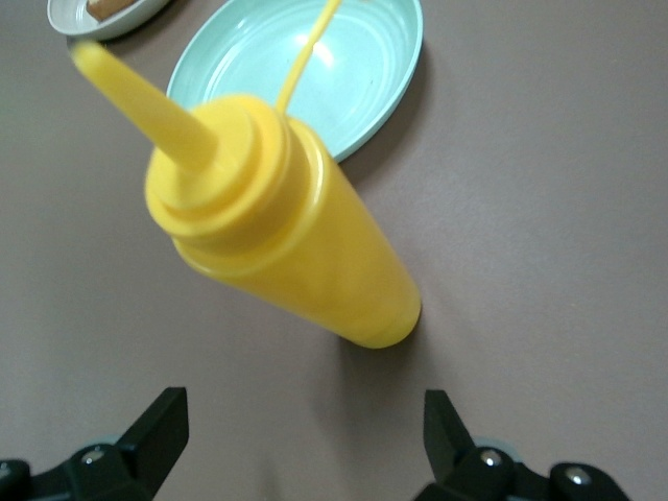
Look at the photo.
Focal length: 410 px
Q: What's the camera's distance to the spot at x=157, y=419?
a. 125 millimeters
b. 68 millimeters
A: a.
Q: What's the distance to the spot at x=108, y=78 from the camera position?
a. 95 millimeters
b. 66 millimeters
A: b.
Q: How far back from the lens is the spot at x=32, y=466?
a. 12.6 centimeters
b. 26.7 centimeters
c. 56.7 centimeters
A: b.
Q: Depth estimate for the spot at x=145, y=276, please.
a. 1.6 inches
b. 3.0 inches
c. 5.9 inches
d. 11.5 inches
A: d.
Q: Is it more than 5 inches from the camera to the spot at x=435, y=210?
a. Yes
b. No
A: a.
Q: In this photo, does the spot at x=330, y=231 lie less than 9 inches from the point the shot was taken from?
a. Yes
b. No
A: a.
